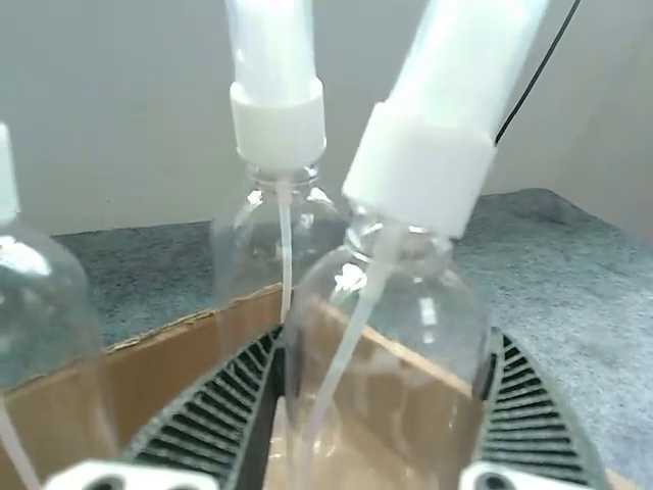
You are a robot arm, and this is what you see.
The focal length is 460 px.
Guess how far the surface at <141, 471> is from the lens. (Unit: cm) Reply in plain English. The z-distance from the camera to the surface at <141, 471> is 7.2 cm.
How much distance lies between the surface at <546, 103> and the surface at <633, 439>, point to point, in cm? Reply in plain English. Measured in 3D, the distance from the surface at <546, 103> to the surface at <633, 439> is 32.9 cm.
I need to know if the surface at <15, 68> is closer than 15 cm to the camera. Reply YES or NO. NO
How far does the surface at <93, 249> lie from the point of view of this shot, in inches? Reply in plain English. Measured from the camera, the surface at <93, 249> is 11.4 in away.
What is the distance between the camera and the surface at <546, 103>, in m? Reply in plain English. The depth of the surface at <546, 103> is 0.425 m.
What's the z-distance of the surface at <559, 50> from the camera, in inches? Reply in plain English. The distance from the camera to the surface at <559, 50> is 15.9 in.
